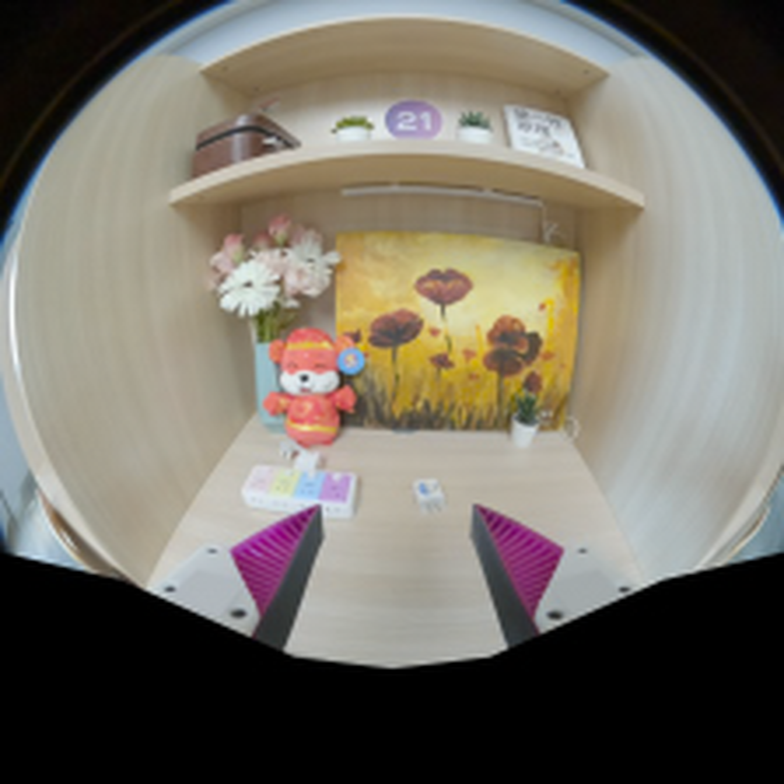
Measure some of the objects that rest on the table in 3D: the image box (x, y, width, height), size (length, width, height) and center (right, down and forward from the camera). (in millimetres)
- small white box: [413, 480, 31, 34], [43, 42, 23], [57, 166, 465] mm

